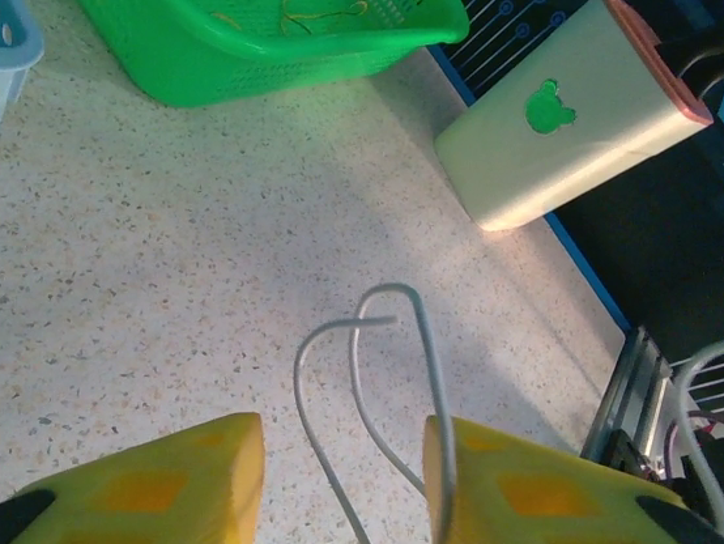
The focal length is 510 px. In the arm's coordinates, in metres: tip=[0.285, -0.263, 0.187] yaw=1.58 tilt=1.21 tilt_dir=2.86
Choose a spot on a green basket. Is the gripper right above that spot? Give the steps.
Green basket: pixel (207, 21)
Where the gripper would land: (84, 542)
Offset right in the image ≈ -0.032 m (measured parallel to the ground, though from here the point appears right of the landing spot)
Offset up in the image ≈ 0.213 m
Image right, in the arm's axes = (cos(yaw), sin(yaw)) = (cos(1.58), sin(1.58)) = (-0.009, 1.000)
Image up, in the arm's axes = (-sin(yaw), cos(yaw)) = (-1.000, -0.009)
Move = offset right × image right + offset up × image up = -0.032 × (-0.009, 1.000) + 0.213 × (-1.000, -0.009) = (-0.213, -0.034) m
Target = tip + move = (0.285, -0.263) + (-0.213, -0.034) = (0.072, -0.297) m
Distance to move = √((-0.213)² + (-0.034)²) = 0.216 m
Lined up (within 0.02 m)? 0.216 ≥ 0.02, so no
